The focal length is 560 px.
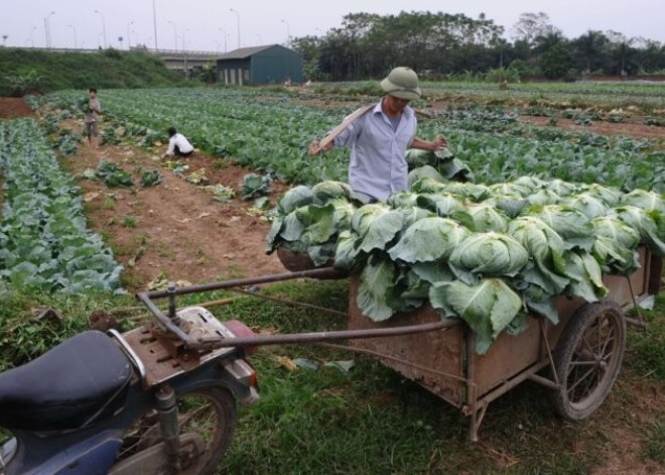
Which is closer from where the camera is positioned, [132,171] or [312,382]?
[312,382]

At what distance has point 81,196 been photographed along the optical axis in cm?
890

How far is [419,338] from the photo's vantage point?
9.14 ft

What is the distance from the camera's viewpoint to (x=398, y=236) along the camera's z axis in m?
2.94

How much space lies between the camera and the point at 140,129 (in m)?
17.0

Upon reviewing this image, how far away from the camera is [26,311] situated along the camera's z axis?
378 centimetres

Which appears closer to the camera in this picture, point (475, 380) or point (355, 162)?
point (475, 380)

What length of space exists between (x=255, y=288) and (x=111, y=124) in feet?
56.9

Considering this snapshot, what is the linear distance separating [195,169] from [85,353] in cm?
982

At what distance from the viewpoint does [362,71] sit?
75938 mm

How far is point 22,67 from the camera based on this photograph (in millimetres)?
47031

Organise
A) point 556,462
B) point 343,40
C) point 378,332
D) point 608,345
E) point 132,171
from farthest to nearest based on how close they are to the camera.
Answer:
point 343,40, point 132,171, point 608,345, point 556,462, point 378,332

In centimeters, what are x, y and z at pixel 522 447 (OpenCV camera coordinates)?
(104, 115, 305)

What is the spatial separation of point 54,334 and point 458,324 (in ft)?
8.86

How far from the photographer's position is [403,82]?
13.6 ft

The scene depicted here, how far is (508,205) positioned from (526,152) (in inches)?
257

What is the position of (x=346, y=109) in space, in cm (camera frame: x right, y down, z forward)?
(62, -586, 2553)

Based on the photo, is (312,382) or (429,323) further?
(312,382)

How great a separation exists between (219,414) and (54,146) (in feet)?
48.9

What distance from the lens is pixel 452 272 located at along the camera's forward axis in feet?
8.79

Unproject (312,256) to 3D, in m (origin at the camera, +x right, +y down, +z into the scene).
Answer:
(-0.13, 0.13, 3.64)

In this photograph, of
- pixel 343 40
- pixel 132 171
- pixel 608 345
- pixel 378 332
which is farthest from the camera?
pixel 343 40

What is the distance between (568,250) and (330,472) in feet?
5.40
